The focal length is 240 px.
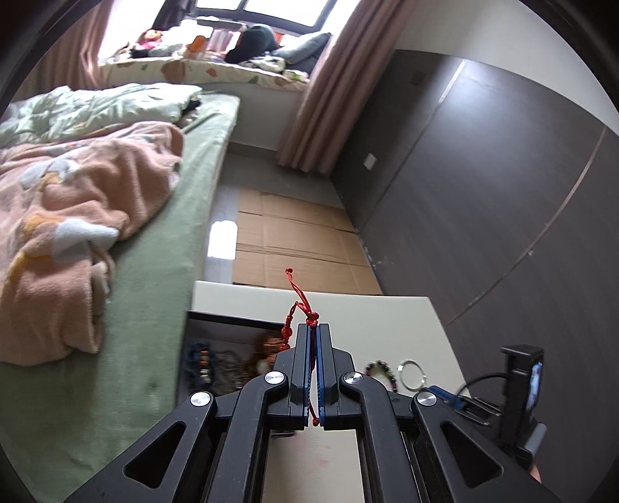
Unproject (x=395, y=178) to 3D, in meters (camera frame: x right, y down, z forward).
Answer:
(0.430, -0.458, 1.099)

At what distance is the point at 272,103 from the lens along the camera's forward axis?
1302 millimetres

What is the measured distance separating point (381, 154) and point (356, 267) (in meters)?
0.670

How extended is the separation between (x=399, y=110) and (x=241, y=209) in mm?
1043

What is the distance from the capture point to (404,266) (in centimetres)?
100.7

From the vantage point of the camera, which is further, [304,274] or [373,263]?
[373,263]

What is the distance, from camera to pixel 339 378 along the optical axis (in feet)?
0.250

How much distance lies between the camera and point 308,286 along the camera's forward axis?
0.985 m

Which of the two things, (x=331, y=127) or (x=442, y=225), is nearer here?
(x=442, y=225)

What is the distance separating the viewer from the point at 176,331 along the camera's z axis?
24.3 centimetres

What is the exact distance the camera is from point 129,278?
0.251 meters

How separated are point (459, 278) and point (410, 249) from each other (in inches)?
11.25

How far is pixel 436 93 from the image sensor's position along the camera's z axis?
0.800 meters

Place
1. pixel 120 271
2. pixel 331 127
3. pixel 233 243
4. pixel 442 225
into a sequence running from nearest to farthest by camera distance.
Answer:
pixel 120 271 → pixel 442 225 → pixel 233 243 → pixel 331 127

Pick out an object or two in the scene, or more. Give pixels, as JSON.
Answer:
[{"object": "knotted red cord bracelet", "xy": [300, 305]}]

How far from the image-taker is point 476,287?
66.2 cm

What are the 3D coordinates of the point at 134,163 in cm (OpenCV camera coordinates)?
(-30.3, -18.1, 29.4)

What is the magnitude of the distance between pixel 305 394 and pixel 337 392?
1.1cm
